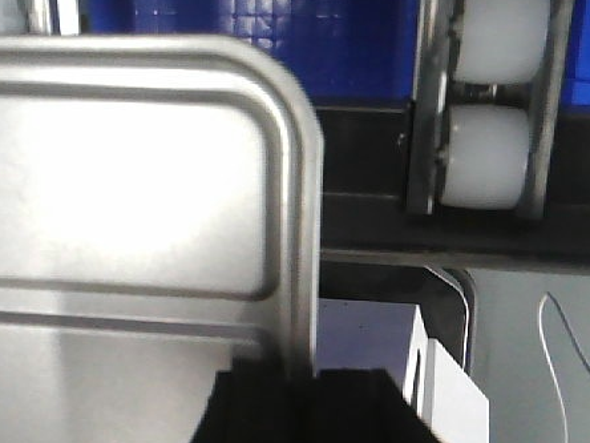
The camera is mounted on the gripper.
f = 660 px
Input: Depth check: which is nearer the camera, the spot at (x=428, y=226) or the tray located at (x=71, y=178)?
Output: The tray located at (x=71, y=178)
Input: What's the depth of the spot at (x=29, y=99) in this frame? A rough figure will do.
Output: About 11 centimeters
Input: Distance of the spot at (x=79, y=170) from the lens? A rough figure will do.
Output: About 11 centimeters
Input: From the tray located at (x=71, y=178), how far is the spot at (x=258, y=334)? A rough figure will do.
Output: About 4 centimeters
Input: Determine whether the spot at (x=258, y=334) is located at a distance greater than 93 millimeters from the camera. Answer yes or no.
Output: Yes
